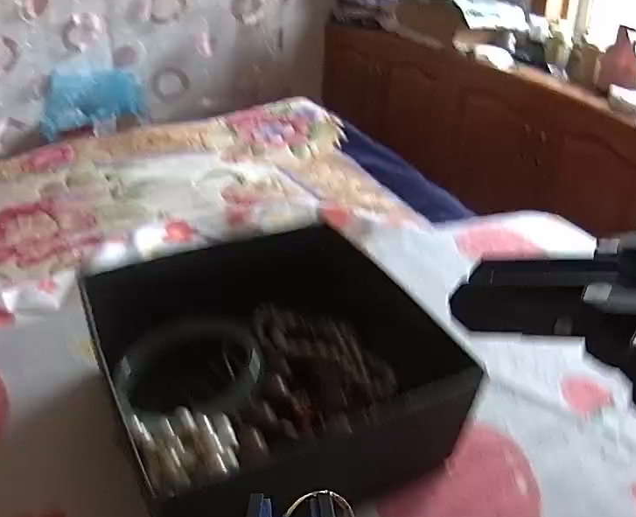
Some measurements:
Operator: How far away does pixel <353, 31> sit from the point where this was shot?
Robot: 204.4 cm
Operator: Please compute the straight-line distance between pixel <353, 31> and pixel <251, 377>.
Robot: 207.6 cm
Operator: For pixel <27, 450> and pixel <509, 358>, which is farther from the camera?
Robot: pixel <509, 358>
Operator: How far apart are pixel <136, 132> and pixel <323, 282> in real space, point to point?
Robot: 117.8 cm
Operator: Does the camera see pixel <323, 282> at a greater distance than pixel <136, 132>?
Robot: no
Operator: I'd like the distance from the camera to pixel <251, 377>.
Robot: 21.9 cm
